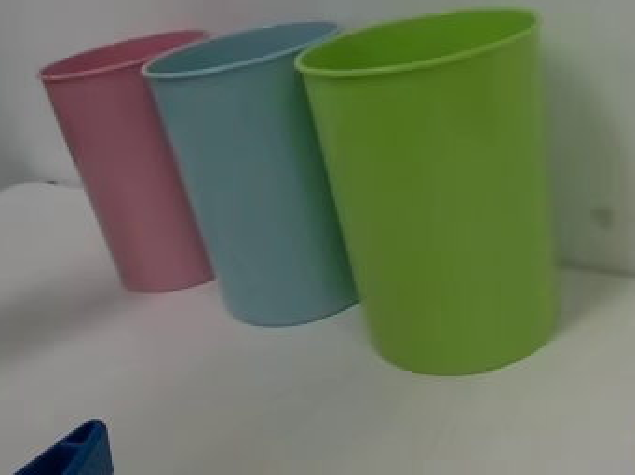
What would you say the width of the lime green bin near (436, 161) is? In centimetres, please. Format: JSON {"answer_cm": 14.1}
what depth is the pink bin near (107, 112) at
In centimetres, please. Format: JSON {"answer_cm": 64.1}
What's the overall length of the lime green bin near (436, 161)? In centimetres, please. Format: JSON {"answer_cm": 26.6}
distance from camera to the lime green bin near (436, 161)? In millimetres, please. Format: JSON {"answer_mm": 442}
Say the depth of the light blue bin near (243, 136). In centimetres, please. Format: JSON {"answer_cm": 54.0}
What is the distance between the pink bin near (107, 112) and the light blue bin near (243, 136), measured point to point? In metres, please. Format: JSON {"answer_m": 0.174}
